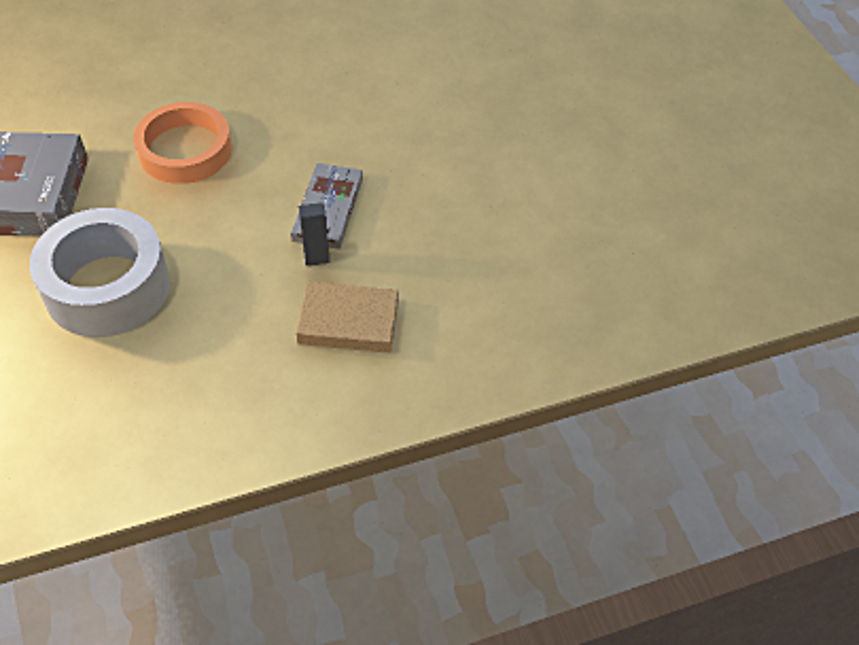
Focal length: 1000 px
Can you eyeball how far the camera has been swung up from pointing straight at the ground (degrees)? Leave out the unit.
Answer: 36
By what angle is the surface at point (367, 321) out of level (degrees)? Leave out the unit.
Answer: 0
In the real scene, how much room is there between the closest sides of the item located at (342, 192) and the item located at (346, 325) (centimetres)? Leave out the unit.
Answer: 6
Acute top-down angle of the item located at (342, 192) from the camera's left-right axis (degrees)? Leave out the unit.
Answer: 79
